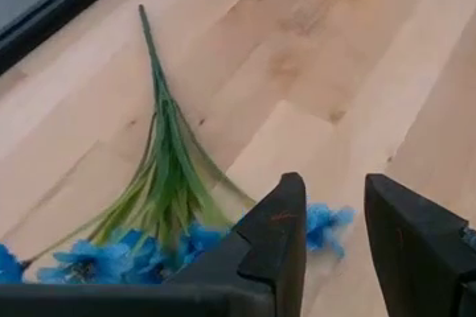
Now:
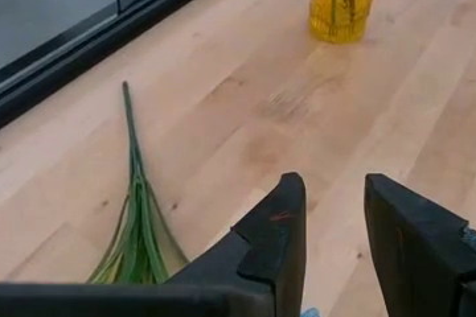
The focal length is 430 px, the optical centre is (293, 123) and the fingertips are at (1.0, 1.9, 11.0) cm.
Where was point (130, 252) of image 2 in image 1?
[162, 164]
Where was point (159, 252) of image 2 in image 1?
[191, 164]
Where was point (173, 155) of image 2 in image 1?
[197, 72]
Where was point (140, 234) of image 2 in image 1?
[171, 147]
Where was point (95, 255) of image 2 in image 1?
[130, 168]
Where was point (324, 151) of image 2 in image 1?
[348, 61]
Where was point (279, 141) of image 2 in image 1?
[301, 54]
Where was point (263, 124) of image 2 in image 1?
[285, 38]
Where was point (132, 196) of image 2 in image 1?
[159, 114]
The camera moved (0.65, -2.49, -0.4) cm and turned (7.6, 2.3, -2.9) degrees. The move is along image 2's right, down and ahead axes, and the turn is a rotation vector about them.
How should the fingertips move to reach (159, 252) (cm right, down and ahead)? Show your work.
Match in image 1: (191, 164)
Lens distortion: small
Without the rotation = (191, 164) rotated by (-7.6, -2.3, 2.9) degrees = (167, 217)
Parallax in y = 217 - 252 = -35 px
Pixels from centre = 217 - 123 = 94 px
Depth = (focal length * move down - pixels from centre * move ahead) / parallax = (430 * (-2.49) - 94 * (-0.4)) / (-35) = (-1070.7 - (-37.6)) / (-35) = -1033.1 / (-35) = 29.5 cm
Right of the camera = (x - centre x) * depth / focal length = (159 - 293) * 29.5 / 430 = -9.2 cm
Down from the camera = (y - centre y) * depth / focal length = (252 - 123) * 29.5 / 430 = 8.8 cm
From the fingertips = (right, down, depth) - fingertips = (-9.2, 8.8, 29.5) - (1.0, 1.9, 11.0) = (-10.2, 6.9, 18.5) cm
Would the fingertips close on that exact spot? no
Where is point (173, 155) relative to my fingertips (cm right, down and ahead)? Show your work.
Match in image 1: (197, 72)
Lens distortion: small
Without the rotation = (197, 72) rotated by (-7.6, -2.3, 2.9) degrees = (181, 124)
Parallax in y = 124 - 155 = -31 px
Pixels from centre = 124 - 123 = 1 px
Depth = (focal length * move down - pixels from centre * move ahead) / parallax = (430 * (-2.49) - 1 * (-0.4)) / (-31) = (-1070.7 - (-0.4)) / (-31) = -1070.3 / (-31) = 34.5 cm
Right of the camera = (x - centre x) * depth / focal length = (173 - 293) * 34.5 / 430 = -9.6 cm
Down from the camera = (y - centre y) * depth / focal length = (155 - 123) * 34.5 / 430 = 2.6 cm
From the fingertips = (right, down, depth) - fingertips = (-9.6, 2.6, 34.5) - (1.0, 1.9, 11.0) = (-10.6, 0.7, 23.5) cm
Would the fingertips close on that exact spot? no
